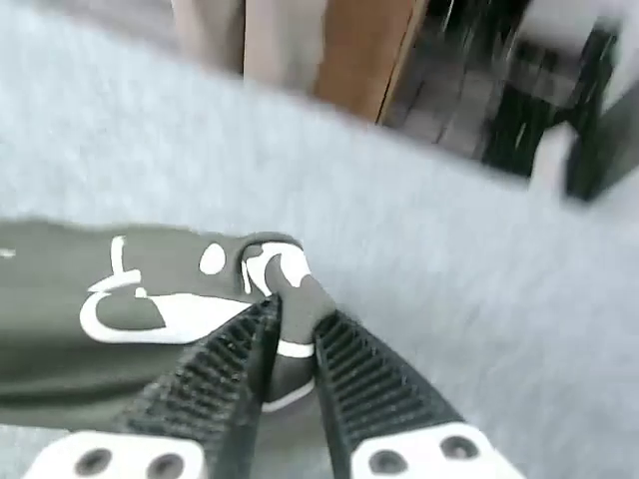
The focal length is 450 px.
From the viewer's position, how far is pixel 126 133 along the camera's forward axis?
43.8 centimetres

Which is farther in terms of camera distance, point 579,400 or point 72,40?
point 72,40

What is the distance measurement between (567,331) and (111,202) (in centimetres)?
41.0

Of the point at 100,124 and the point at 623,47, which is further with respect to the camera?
the point at 623,47

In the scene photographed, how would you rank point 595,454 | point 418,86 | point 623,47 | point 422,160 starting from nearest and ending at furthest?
point 595,454
point 422,160
point 623,47
point 418,86

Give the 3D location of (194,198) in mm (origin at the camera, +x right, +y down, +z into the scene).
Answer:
(-108, -32, 410)

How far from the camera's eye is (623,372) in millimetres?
374

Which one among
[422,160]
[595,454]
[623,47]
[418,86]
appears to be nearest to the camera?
[595,454]

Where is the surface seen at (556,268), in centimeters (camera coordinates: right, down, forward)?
(21.7, 3.2, 40.6)

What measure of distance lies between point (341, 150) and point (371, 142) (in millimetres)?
31

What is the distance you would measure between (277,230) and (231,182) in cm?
6.5

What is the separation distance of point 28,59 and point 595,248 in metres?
0.59

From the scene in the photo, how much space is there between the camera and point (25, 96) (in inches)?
17.86

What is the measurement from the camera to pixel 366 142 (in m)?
0.44

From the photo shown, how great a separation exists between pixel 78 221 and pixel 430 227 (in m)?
0.31

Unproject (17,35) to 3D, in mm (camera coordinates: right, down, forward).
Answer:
(-319, -214, 487)

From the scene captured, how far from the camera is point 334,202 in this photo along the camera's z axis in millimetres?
414

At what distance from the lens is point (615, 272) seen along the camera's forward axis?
41.1 centimetres

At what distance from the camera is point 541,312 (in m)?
0.39

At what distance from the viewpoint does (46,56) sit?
477mm

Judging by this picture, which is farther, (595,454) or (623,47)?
(623,47)

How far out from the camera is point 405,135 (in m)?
1.22

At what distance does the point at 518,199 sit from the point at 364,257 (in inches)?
6.39
